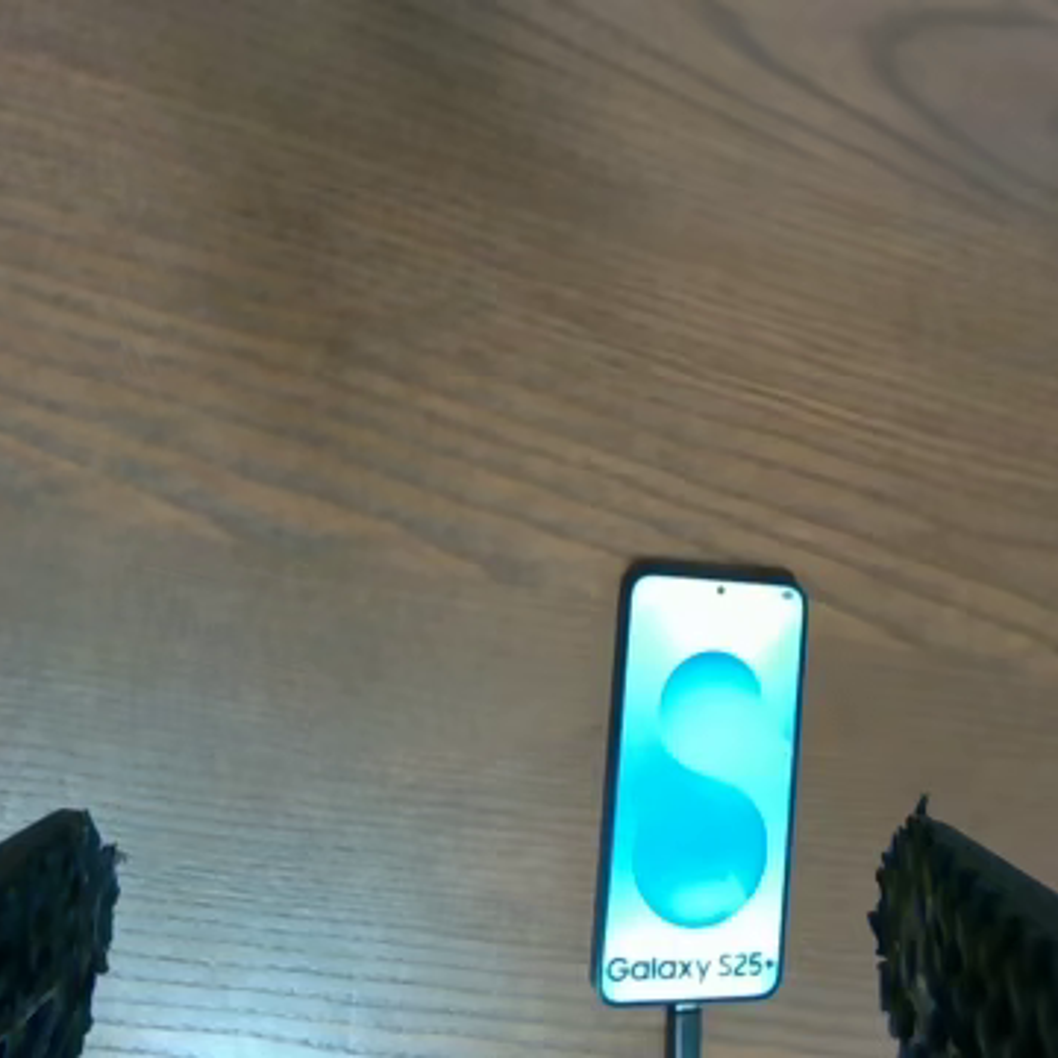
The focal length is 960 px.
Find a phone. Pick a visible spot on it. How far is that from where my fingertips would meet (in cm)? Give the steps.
Where the fingertips would meet: at (495, 867), depth: about 9.5 cm
Phone: at (709, 642), depth: about 35.4 cm
Ahead = object depth - fingertip depth = 35.4 - 9.5 = 25.9 cm
Right of the fingertips: about 7.7 cm
Down from the fingertips: about 0.8 cm
Straight-line distance = sqrt(ahead^2 + right^2 + down^2) = sqrt(25.9^2 + 7.7^2 + 0.8^2) = 27.0 cm
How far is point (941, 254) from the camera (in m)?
0.402
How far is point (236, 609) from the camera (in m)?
0.312
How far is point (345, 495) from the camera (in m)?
0.324
